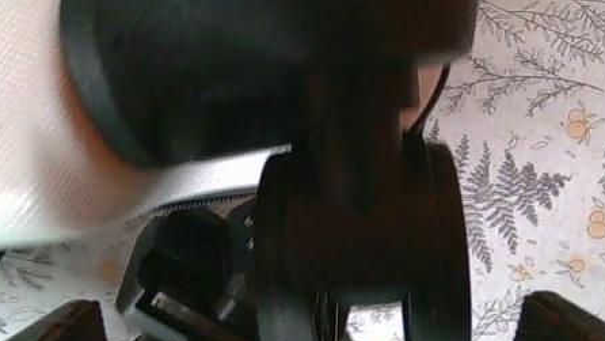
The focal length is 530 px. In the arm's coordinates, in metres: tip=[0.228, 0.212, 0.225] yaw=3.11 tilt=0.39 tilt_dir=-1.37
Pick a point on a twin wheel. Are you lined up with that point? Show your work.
Twin wheel: pixel (432, 262)
Going straight down, the gripper lands at: (315, 300)
Gap right in the picture ≈ 0.022 m
Gap up in the picture ≈ 0.011 m
Picture right, in the arm's axes = (cos(yaw), sin(yaw)) = (cos(3.11), sin(3.11)) = (-1.000, 0.032)
Picture up, in the arm's axes = (-sin(yaw), cos(yaw)) = (-0.032, -1.000)
Move = gap right · picture right + gap up · picture up = 0.022 · (-1.000, 0.032) + 0.011 · (-0.032, -1.000) = (-0.022, -0.010) m
Goal = tip + move = (0.228, 0.212) + (-0.022, -0.010) = (0.206, 0.202) m
Length of the move = √((-0.022)² + (-0.010)²) = 0.024 m
Lined up (within 0.02 m)? 0.024 ≥ 0.02, so no
